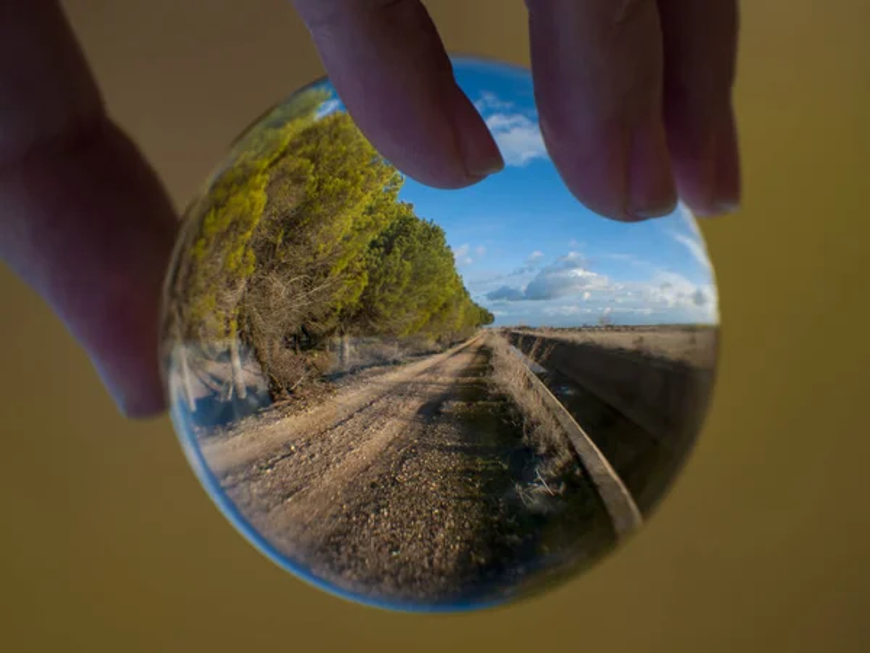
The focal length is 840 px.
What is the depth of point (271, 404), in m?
0.119
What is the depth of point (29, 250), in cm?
17.1
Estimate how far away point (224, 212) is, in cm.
12.5
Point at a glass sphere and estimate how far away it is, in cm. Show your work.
Position in the image: (428, 360)
Edge pixels: (167, 277), (693, 438)
Span in the image = √((693 - 167)² + (438 - 277)²) = 550 px
Physical span ≈ 7.9 cm
Depth = focal length × physical span / span in the image = 840 × 7.9 / 550 = 12.1 cm
